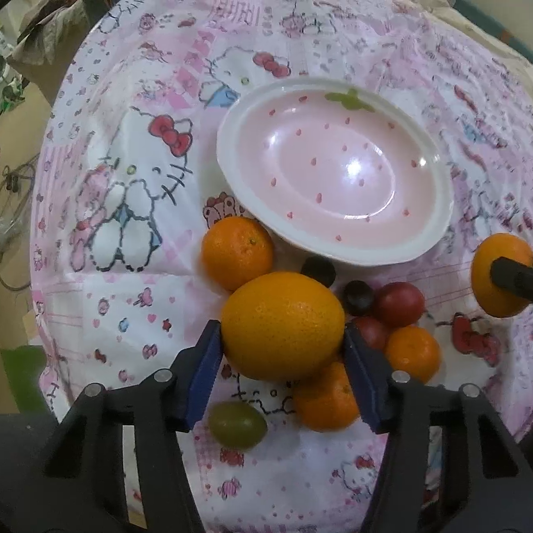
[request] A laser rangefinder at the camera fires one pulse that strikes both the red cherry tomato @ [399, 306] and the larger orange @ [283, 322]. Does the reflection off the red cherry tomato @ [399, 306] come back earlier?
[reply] No.
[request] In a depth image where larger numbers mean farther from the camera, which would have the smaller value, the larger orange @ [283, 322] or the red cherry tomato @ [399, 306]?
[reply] The larger orange.
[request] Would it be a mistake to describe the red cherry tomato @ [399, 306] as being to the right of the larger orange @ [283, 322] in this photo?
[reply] No.
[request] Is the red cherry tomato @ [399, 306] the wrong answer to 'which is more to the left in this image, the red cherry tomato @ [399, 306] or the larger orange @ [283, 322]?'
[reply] Yes.
